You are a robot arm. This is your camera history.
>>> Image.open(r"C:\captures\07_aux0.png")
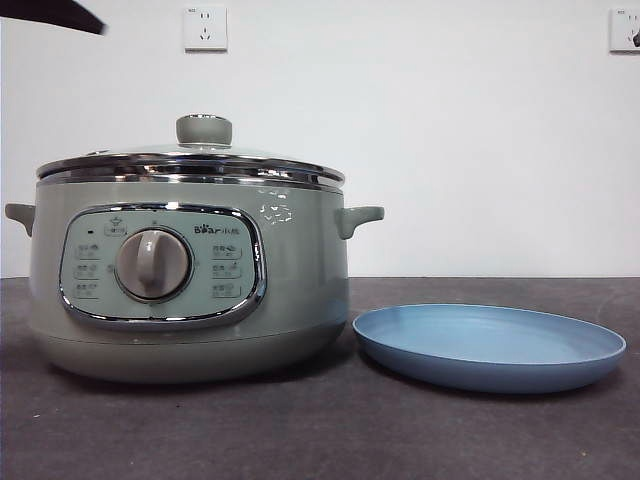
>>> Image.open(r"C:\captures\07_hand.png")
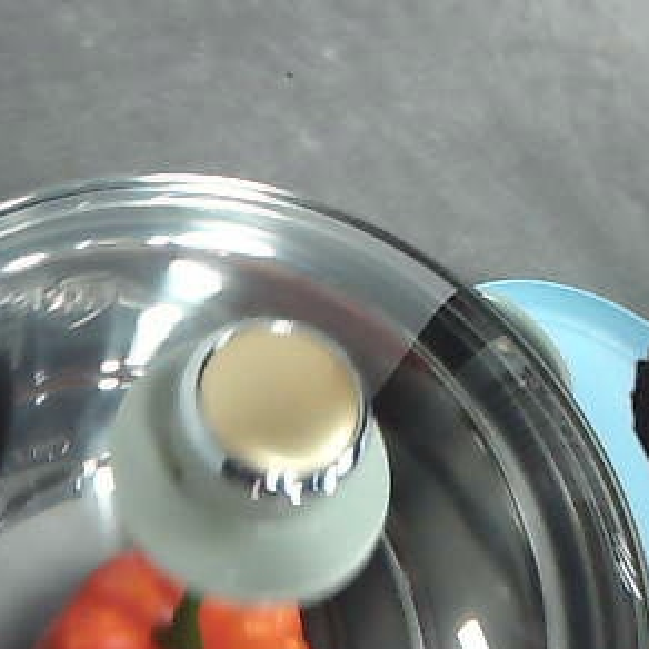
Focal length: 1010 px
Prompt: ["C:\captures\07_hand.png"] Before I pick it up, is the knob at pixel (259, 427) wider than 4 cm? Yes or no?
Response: Yes.

